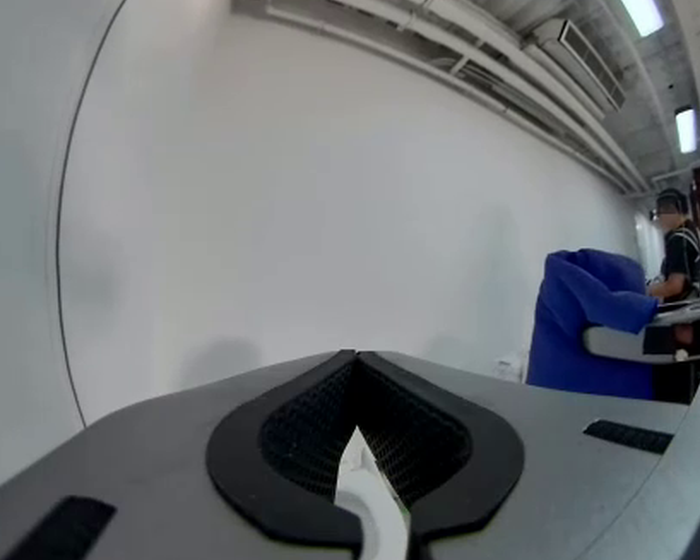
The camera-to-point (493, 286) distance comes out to 170.3cm.
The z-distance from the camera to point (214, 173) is 99.7cm.
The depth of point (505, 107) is 169.0cm.
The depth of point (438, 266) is 150.1cm.
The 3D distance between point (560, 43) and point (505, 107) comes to 70.6cm.
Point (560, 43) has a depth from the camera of 101.0cm.
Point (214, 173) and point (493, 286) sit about 183.5cm from each other.
